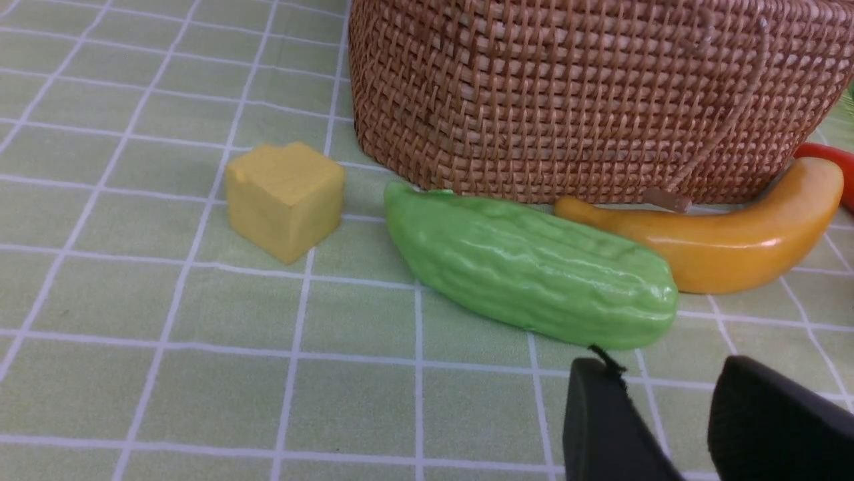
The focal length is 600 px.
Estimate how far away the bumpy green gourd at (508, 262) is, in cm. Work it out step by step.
Physical span: about 12.3 cm
Opposite edges: (386, 222), (674, 316)
Span in the image = sqrt((674 - 386)^2 + (316 - 222)^2) = 303 px
Depth = focal length * physical span / span in the image = 600 * 12.3 / 303 = 24.4 cm
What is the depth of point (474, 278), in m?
0.237
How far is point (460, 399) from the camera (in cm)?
22.8
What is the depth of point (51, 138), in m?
0.281
